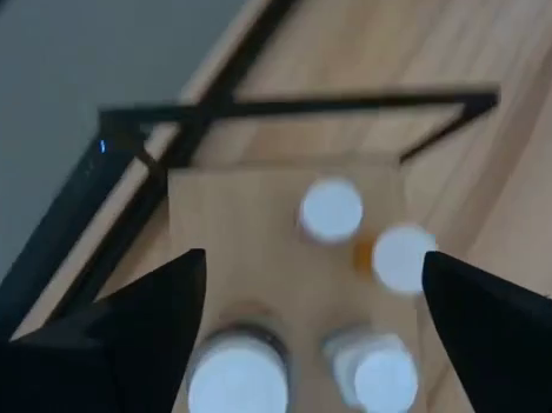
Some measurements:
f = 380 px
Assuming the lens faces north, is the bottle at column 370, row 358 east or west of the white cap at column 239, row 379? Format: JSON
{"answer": "east"}
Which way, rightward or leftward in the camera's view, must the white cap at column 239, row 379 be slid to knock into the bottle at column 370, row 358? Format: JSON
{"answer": "rightward"}
